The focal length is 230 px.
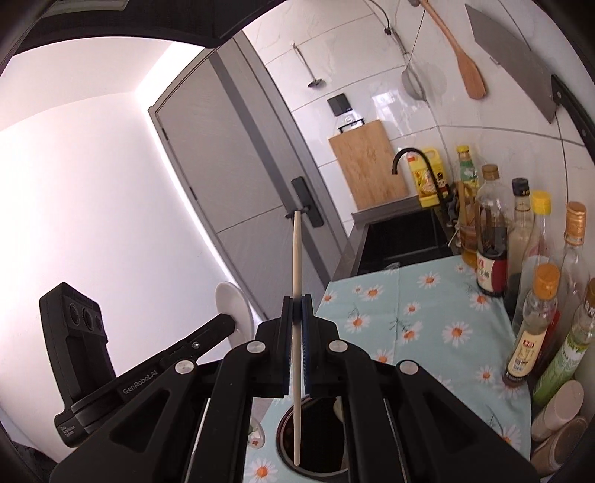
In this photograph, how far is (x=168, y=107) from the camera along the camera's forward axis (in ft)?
3.810

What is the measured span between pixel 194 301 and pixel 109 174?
40.40 inches

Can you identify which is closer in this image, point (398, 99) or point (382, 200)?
point (398, 99)

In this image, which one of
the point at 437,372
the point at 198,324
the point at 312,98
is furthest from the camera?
the point at 198,324

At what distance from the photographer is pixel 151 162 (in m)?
1.288

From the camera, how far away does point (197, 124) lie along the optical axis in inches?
45.86

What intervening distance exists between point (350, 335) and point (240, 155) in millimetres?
1089

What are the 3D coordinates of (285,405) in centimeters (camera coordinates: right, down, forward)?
(-2.0, 30.7, 36.5)

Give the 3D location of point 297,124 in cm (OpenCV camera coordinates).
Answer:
(0.9, -57.9, 97.4)

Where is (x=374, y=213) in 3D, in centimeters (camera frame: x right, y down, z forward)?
(36.8, -15.7, 101.1)

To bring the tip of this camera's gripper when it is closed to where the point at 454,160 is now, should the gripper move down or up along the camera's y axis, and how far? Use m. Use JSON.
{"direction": "up", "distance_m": 0.376}

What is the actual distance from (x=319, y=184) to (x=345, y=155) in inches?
8.15

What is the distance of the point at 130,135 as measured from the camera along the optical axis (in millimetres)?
1145

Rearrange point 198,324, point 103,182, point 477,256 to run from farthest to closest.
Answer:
point 198,324
point 103,182
point 477,256

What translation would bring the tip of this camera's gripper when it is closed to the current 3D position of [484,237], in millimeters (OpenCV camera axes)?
(354, -53, 191)

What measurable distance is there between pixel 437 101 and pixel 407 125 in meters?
0.228

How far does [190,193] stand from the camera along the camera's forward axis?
56.47 inches

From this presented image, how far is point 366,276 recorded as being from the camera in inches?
25.51

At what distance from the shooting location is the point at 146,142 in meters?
1.254

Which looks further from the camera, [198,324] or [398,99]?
[198,324]

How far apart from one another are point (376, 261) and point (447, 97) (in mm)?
655

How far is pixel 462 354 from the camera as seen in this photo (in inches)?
11.09

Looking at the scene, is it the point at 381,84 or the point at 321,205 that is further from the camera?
the point at 321,205

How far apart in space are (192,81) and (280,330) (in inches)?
60.15

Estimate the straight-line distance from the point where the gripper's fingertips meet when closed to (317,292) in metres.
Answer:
1.367

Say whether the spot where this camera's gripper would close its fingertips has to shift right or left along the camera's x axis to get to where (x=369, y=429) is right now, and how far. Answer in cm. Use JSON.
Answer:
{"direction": "right", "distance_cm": 1.8}

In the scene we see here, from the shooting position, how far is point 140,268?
1133 millimetres
